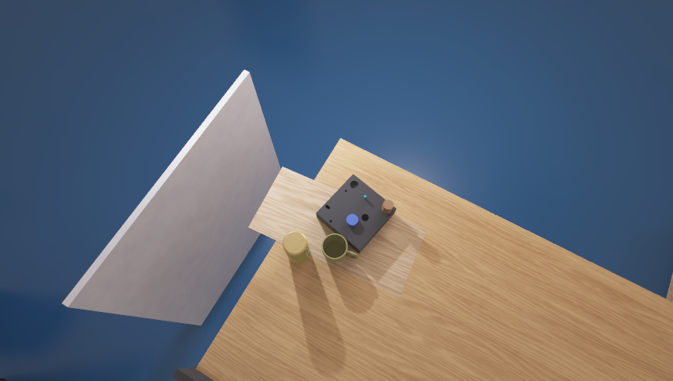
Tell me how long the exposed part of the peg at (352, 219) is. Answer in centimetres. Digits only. 1.6
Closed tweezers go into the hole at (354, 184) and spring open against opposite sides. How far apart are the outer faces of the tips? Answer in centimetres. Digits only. 2.5
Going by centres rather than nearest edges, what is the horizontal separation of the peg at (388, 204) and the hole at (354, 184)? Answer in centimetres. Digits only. 12.3
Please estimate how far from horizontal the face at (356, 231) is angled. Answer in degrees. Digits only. 0
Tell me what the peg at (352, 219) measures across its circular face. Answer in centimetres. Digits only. 3.4
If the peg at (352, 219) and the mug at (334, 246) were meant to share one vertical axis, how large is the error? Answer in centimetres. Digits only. 9.4
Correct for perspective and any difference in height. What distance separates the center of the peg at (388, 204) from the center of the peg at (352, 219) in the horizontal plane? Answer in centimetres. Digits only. 11.0
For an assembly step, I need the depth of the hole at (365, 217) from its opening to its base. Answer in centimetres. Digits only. 2.0
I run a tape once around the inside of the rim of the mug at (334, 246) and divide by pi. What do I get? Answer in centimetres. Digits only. 6.7
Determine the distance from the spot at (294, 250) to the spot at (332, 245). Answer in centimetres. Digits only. 15.5
